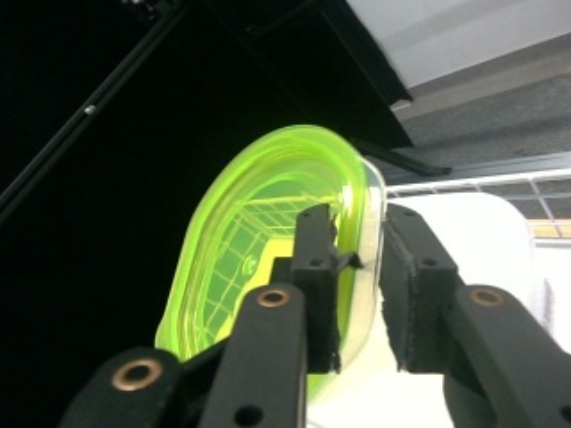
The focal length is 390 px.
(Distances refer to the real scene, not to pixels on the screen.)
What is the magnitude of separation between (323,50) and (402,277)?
1228 millimetres

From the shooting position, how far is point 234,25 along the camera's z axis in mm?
1229

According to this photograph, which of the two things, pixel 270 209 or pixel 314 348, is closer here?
pixel 314 348

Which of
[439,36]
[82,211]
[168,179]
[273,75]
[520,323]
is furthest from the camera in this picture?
[439,36]

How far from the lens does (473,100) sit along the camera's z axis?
1.558 m

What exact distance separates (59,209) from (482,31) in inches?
62.28

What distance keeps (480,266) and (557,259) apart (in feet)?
0.241

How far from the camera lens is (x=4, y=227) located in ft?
3.032

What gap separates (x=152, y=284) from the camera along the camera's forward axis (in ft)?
3.676

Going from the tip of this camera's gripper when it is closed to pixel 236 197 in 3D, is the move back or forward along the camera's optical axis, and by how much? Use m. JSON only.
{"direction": "forward", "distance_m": 0.090}

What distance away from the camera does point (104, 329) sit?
104.5cm

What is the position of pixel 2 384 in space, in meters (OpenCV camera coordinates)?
(-0.625, 0.380, 0.918)

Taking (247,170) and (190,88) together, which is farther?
(190,88)

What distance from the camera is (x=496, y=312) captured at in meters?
0.064

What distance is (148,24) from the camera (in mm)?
1119

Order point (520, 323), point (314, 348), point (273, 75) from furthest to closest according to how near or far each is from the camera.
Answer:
point (273, 75) > point (314, 348) > point (520, 323)

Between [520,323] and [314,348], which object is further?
[314,348]

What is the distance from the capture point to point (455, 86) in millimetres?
1685

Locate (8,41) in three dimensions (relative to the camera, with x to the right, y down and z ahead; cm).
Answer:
(-62.3, -38.9, 93.4)

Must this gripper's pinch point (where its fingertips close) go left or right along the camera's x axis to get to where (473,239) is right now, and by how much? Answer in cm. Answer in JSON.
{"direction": "right", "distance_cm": 5.9}

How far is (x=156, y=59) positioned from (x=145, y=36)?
6.6 cm

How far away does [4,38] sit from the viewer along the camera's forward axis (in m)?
0.929

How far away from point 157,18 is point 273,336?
126.1 cm

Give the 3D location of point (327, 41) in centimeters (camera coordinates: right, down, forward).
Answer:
(12.8, -51.9, 115.9)

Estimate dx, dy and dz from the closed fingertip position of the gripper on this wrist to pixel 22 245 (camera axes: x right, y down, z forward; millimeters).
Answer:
(-620, 63, 832)

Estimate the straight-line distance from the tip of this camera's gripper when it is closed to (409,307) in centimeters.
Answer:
3.6

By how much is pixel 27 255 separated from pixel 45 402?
1.148 feet
